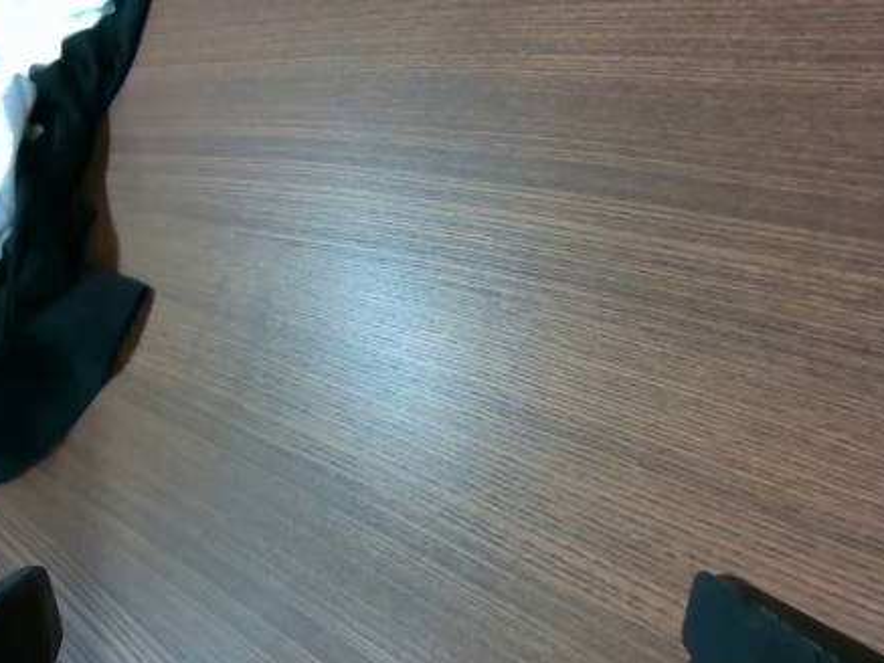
I need to move sideways to line up with the black garment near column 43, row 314, and the move is 21.6 cm left.
The black garment is at a depth of 40.8 cm.
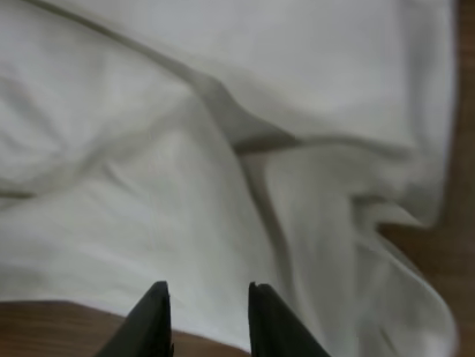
I need to move sideways to line up with the white cloth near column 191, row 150, and the move is 1.2 cm left.
The white cloth is at a depth of 16.8 cm.
